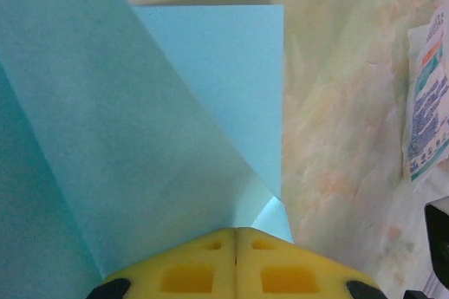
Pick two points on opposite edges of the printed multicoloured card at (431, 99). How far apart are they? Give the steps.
True span ≈ 11.7 cm
Endpoints: (427, 172), (436, 10)
Span in pixels = sqrt((436 - 427)^2 + (172 - 10)^2) = 162 px
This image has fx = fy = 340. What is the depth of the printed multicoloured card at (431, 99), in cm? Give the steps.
Distance from the camera = focal length * true span / span in pixels = 340 * 11.7 / 162 = 24.6 cm
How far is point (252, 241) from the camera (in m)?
0.081
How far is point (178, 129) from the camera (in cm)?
7.6
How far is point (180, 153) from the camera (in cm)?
7.8
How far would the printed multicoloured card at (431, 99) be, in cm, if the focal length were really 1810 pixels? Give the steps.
Distance from the camera = focal length * true span / span in pixels = 1810 * 11.7 / 162 = 130.7 cm
